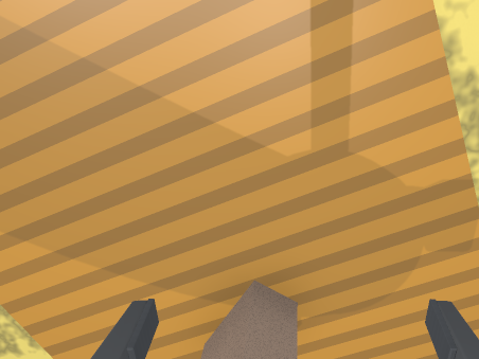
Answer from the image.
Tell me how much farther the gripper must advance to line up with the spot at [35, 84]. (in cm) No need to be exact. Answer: About 12 cm.
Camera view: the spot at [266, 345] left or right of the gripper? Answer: Left.
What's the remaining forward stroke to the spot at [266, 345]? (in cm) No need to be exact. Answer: About 7 cm.
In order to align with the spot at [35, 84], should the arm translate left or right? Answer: Left.
